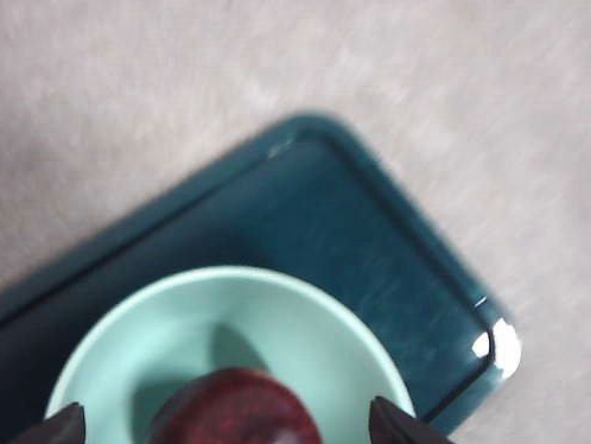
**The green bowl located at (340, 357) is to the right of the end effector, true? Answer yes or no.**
Yes

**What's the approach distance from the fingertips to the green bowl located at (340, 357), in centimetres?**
7.4 cm ahead.

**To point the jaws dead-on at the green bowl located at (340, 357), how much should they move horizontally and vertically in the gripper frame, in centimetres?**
It's 4.0 cm right and 2.5 cm down.

